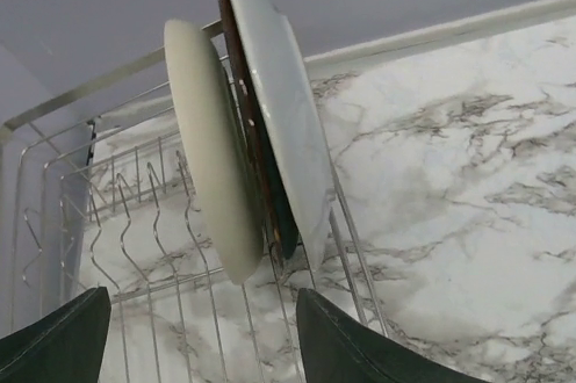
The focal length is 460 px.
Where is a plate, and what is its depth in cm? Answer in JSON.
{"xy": [214, 145], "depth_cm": 25.8}
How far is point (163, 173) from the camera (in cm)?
49.4
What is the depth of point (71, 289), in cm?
49.0
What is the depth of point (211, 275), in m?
0.435
